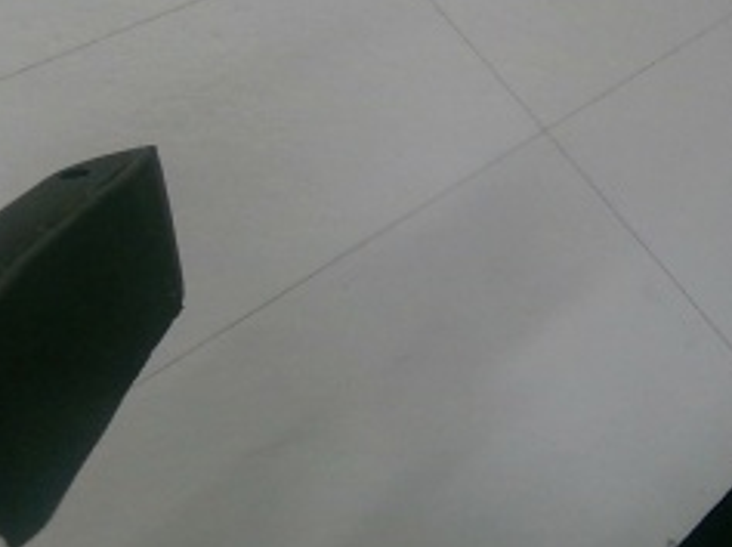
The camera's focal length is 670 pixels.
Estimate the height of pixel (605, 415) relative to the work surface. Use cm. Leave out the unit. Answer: 0.0
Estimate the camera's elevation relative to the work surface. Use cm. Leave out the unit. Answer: 16.6
